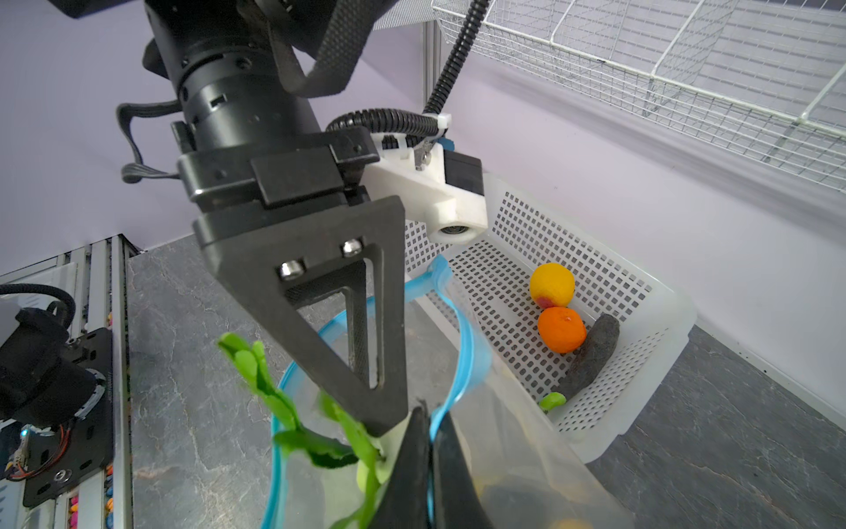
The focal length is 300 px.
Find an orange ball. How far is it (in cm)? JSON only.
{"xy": [562, 329], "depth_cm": 39.0}
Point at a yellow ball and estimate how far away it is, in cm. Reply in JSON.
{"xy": [553, 281], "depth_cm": 42.2}
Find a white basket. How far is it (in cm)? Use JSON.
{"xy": [530, 236], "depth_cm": 49.7}
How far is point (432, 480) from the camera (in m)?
0.073
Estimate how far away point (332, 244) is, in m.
0.105
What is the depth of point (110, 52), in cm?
44.4
